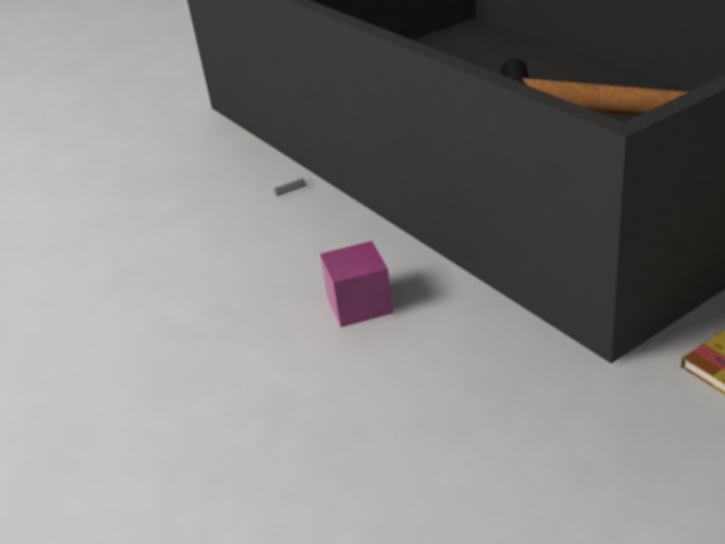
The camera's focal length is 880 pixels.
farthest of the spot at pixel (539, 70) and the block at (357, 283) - the spot at pixel (539, 70)
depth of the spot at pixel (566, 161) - 0.542 m
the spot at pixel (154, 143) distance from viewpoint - 0.954 m
